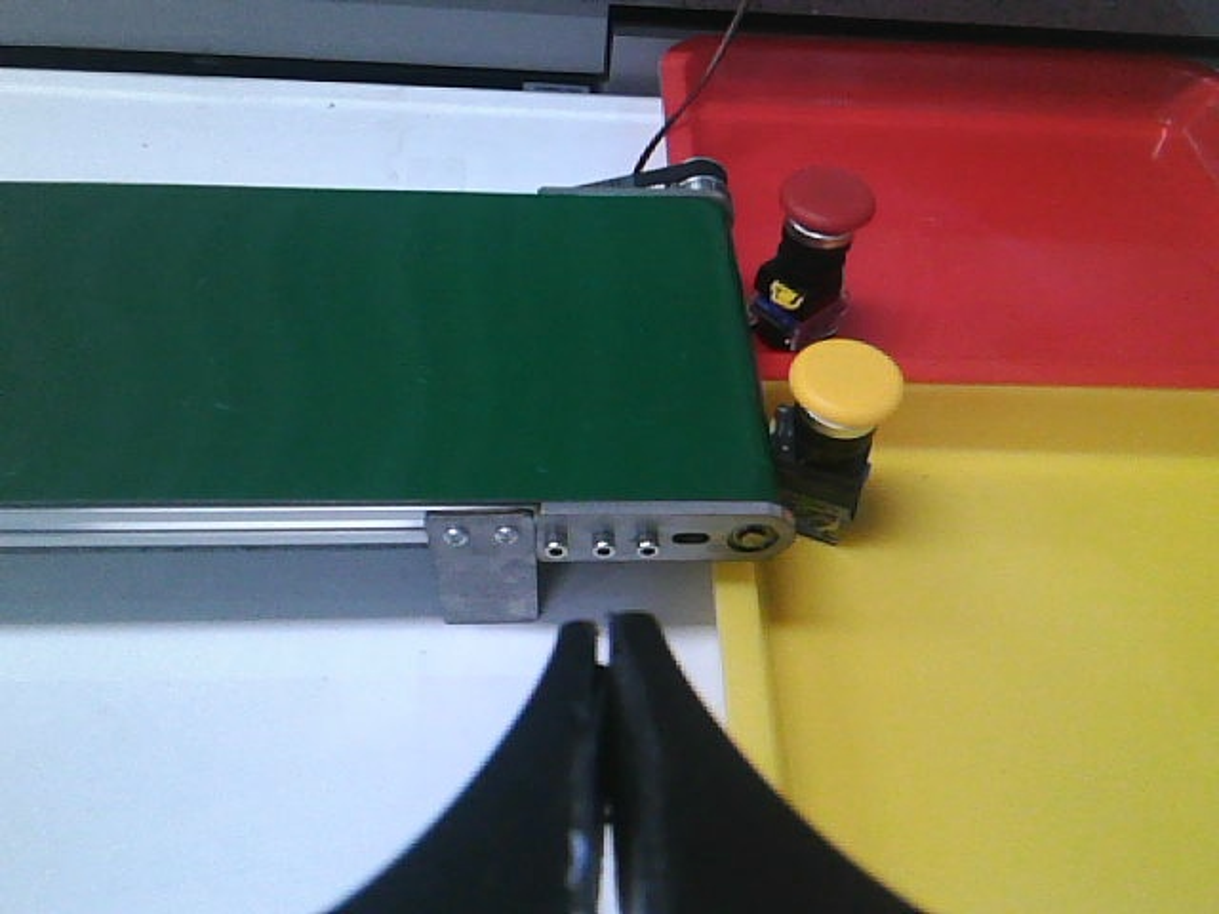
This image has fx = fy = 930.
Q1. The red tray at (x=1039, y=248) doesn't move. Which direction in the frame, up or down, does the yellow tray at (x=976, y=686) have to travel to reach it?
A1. up

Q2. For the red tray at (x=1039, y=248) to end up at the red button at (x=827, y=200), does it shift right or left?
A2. left

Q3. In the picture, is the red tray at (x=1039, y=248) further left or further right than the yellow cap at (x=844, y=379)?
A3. right

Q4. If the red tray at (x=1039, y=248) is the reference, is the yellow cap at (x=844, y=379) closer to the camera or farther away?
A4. closer

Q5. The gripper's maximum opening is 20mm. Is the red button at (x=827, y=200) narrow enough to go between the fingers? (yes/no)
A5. no

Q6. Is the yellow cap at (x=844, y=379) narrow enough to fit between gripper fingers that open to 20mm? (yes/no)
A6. no

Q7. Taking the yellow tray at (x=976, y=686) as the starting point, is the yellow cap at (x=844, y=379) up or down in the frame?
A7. up

